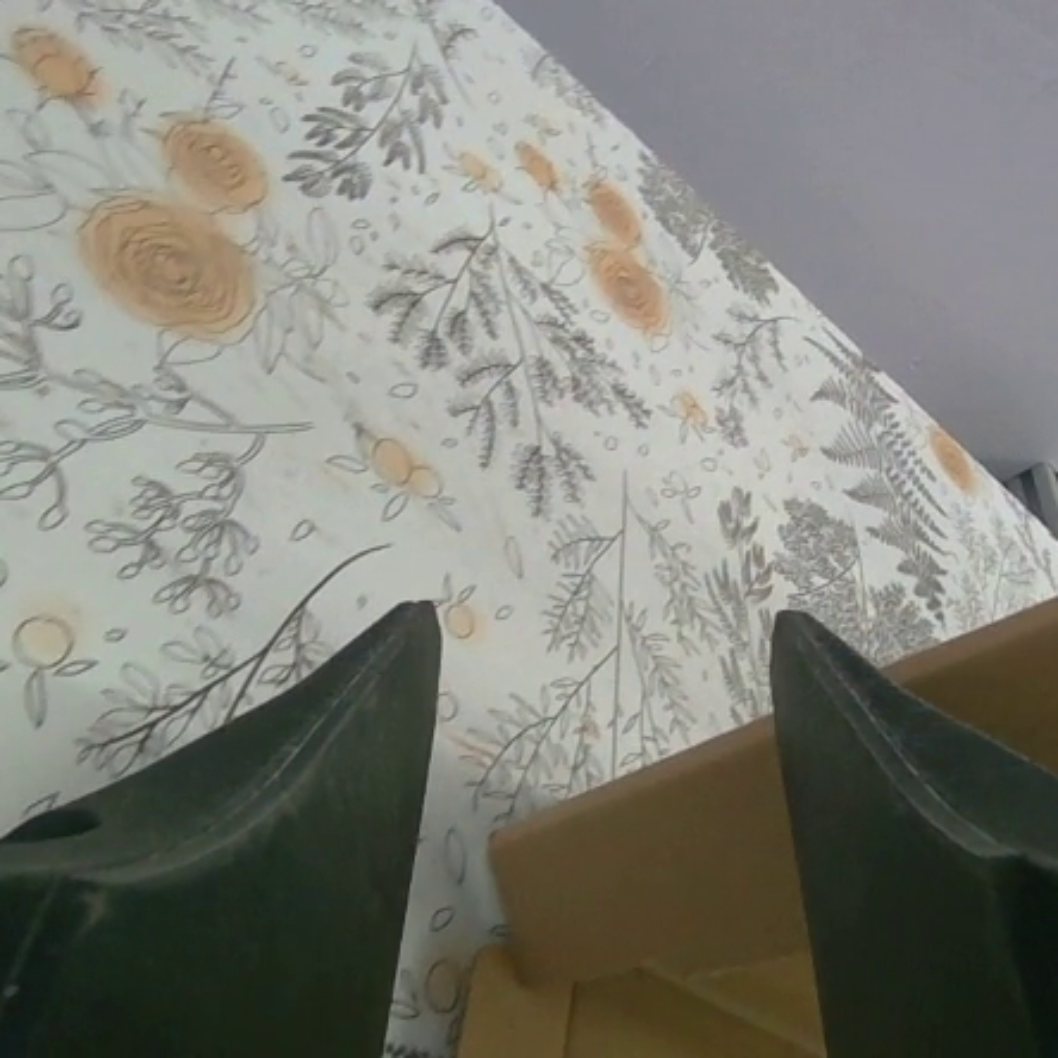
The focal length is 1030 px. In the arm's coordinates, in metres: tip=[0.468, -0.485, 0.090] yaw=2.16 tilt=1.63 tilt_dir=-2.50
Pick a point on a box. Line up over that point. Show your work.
Box: at (644, 873)
Spot straight below the gripper: (335, 817)
Error right in the picture ~ 0.037 m
Error up in the picture ~ -0.015 m
Picture right, in the arm's axes = (cos(yaw), sin(yaw)) = (cos(2.16), sin(2.16)) = (-0.556, 0.831)
Picture up, in the arm's axes = (-sin(yaw), cos(yaw)) = (-0.831, -0.556)
Move = error right * picture right + error up * picture up = 0.037 * (-0.556, 0.831) + (-0.015) * (-0.831, -0.556) = (-0.008, 0.039) m
Target = tip + move = (0.468, -0.485) + (-0.008, 0.039) = (0.460, -0.446) m
Length of the move = sqrt((-0.008)**2 + 0.039**2) = 0.040 m
Already lined up (within 0.02 m)? 0.040 >= 0.02, so no
